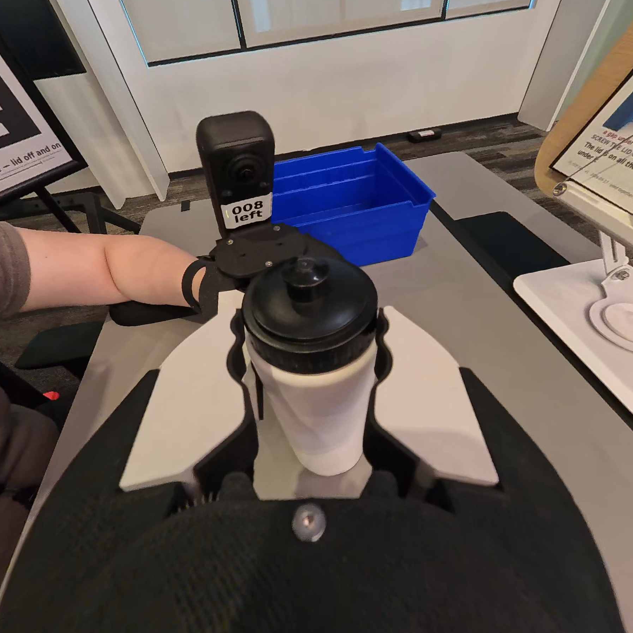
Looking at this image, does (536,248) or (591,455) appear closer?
(591,455)

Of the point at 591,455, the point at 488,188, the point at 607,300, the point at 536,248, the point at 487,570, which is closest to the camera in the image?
the point at 487,570

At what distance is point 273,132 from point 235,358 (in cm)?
292.9

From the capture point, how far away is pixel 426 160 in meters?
0.687

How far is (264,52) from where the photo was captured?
2152 mm

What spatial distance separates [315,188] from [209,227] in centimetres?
22.7

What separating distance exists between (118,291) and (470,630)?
474 millimetres

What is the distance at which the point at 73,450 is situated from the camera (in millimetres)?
303

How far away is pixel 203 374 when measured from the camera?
3.44 inches

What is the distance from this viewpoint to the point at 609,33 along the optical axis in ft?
7.477

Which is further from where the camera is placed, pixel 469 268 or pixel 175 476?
pixel 469 268

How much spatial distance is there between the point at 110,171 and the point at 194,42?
1.130m

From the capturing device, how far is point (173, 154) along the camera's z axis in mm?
2473

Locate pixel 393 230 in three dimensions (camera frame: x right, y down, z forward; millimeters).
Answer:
(108, -122, 408)

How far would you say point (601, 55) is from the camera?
2367mm

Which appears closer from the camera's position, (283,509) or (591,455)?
(283,509)

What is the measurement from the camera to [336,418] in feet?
0.527

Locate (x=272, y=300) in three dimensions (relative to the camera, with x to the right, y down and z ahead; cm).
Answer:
(-2.0, -0.7, 12.9)

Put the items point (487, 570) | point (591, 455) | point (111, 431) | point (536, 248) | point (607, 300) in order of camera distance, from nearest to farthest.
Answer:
point (487, 570) < point (111, 431) < point (591, 455) < point (607, 300) < point (536, 248)

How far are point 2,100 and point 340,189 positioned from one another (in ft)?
2.423

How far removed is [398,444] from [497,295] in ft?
1.319

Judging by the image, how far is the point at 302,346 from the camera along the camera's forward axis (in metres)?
0.119

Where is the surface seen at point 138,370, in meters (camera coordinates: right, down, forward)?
(-0.233, 0.071, 0.366)
